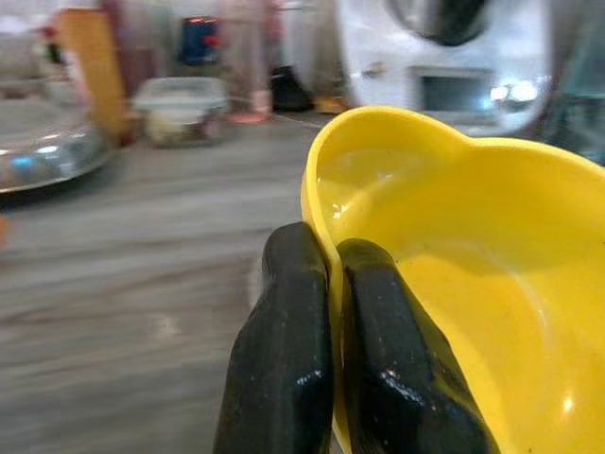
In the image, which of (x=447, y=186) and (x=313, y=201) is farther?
(x=447, y=186)

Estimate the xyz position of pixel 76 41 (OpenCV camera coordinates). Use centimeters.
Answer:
(-25.2, -20.5, 41.9)

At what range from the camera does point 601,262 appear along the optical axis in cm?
12.6

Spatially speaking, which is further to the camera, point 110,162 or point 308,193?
point 110,162

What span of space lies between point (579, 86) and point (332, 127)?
45.6 cm

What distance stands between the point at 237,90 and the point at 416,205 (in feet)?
1.666

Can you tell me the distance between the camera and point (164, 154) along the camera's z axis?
473 mm

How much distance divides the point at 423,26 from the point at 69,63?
1.518 feet

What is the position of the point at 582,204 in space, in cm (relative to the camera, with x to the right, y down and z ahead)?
(8.9, -0.7, 12.0)

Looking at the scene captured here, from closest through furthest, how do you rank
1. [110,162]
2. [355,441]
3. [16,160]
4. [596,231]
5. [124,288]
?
[355,441] < [596,231] < [124,288] < [16,160] < [110,162]

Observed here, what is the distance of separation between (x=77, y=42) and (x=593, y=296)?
51.0cm

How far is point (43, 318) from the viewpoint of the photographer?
23.6 cm

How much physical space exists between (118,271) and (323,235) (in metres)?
0.237

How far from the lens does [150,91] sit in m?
0.497

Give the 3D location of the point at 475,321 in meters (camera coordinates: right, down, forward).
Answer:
(0.065, 0.036, 0.142)

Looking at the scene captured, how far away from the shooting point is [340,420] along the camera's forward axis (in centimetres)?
7.3

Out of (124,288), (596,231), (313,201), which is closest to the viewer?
(313,201)

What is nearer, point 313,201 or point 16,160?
point 313,201

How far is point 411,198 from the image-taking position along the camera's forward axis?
141 mm

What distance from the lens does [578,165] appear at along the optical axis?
113 mm

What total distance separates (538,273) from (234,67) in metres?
0.532

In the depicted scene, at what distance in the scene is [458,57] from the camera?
0.535 meters

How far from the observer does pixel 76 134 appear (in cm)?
37.9
